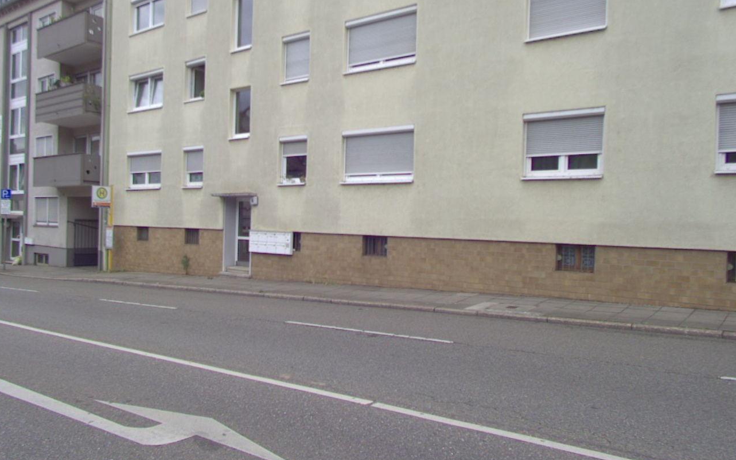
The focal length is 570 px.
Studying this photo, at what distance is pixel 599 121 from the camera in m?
12.0

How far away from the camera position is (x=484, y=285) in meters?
13.3

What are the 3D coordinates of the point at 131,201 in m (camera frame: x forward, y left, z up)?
(21.01, 8.99, 1.06)

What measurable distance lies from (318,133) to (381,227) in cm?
329

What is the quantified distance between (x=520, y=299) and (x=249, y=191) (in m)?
8.90

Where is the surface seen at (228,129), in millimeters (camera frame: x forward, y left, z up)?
(18048, 4503, 3142)

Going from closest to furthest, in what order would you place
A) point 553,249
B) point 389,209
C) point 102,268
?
point 553,249 → point 389,209 → point 102,268

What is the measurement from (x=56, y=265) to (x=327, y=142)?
1595 centimetres

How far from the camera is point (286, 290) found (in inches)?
593

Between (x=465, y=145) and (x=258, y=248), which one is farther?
(x=258, y=248)

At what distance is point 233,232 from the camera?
60.1 feet

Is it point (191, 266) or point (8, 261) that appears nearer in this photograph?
point (191, 266)

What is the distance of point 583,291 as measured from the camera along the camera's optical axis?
12.1 meters

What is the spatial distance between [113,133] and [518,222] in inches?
647

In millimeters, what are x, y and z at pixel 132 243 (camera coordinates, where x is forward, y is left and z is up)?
(21068, 8973, -510)

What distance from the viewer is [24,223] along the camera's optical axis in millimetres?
26020

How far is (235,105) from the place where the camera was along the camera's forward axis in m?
18.2

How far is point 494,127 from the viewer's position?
42.9 ft

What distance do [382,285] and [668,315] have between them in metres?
6.54

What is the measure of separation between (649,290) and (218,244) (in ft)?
40.1

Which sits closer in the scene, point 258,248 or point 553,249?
point 553,249

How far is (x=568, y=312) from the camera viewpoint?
35.0 ft

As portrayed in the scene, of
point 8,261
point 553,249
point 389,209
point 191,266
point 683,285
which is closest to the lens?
point 683,285
